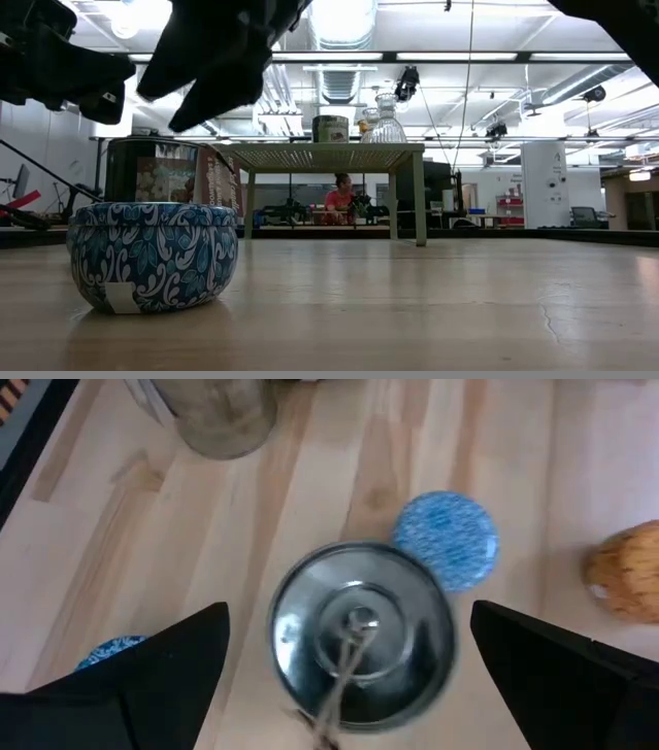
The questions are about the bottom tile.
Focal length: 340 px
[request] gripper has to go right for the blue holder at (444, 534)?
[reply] yes
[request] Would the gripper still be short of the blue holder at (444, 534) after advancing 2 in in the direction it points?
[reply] yes
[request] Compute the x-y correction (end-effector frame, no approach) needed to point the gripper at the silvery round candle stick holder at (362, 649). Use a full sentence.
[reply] Relative to where the gripper currently aims, the silvery round candle stick holder at (362, 649) lies 0.1 in right and 0.9 in down.
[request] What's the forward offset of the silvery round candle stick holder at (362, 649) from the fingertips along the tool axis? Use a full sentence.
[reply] For the fingertips to be even with the silvery round candle stick holder at (362, 649), the arm must advance 0.6 in.
